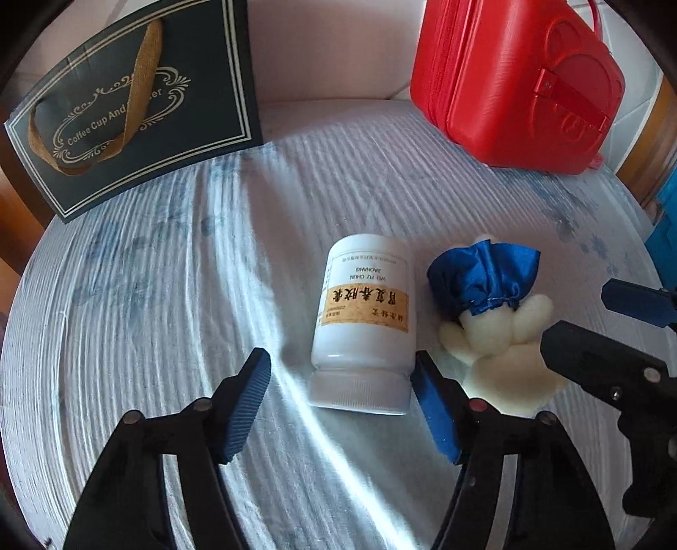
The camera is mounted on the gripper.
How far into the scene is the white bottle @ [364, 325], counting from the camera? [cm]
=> Around 10 cm.
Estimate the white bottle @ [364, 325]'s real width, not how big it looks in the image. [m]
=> Around 0.04 m.
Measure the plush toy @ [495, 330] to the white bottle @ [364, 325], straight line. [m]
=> Around 0.06 m.
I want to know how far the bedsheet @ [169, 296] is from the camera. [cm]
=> Around 15 cm.
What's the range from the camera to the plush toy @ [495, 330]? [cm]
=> Around 10 cm.
